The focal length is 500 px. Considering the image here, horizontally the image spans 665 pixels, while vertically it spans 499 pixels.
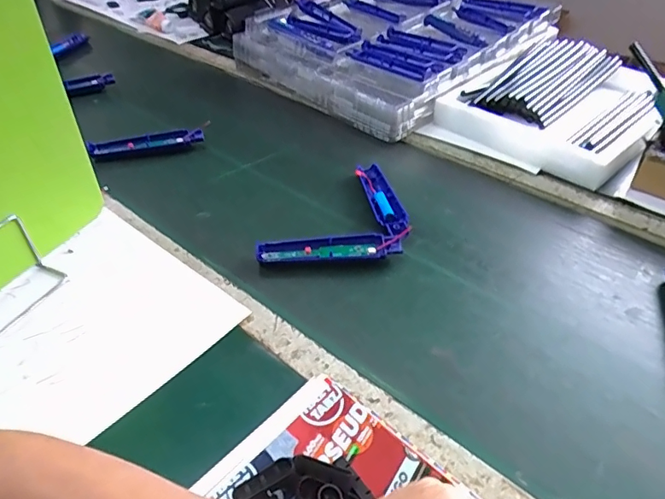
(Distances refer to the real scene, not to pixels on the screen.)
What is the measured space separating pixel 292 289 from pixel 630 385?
1.180 ft

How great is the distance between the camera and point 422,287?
572 millimetres

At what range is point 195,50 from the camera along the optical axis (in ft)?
3.791

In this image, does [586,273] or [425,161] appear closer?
[586,273]

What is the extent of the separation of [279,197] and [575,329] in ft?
1.322

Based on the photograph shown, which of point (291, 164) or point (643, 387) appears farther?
point (291, 164)

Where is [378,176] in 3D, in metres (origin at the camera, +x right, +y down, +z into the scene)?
(0.068, -0.107, 0.727)

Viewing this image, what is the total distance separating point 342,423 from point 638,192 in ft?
1.838

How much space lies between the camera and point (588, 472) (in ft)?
1.366

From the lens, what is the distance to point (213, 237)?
27.47 inches

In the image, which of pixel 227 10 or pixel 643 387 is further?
pixel 227 10

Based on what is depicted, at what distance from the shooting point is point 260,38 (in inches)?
41.77

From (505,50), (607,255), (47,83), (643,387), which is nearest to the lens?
(47,83)

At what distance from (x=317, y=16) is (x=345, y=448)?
0.953 m

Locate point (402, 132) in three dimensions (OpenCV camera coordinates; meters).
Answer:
(0.117, -0.194, 0.825)

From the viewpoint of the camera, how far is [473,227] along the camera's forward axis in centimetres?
65.6

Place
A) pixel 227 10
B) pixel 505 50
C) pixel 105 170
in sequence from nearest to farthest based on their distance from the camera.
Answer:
pixel 105 170
pixel 505 50
pixel 227 10

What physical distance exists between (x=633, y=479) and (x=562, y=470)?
5.4 centimetres

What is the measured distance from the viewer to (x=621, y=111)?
841mm

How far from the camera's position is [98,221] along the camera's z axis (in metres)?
0.643

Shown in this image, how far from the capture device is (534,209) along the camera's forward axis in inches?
27.64

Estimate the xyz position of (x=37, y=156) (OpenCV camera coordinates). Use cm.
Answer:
(-27.5, -8.7, 46.1)

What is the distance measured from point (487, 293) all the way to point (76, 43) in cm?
120.3
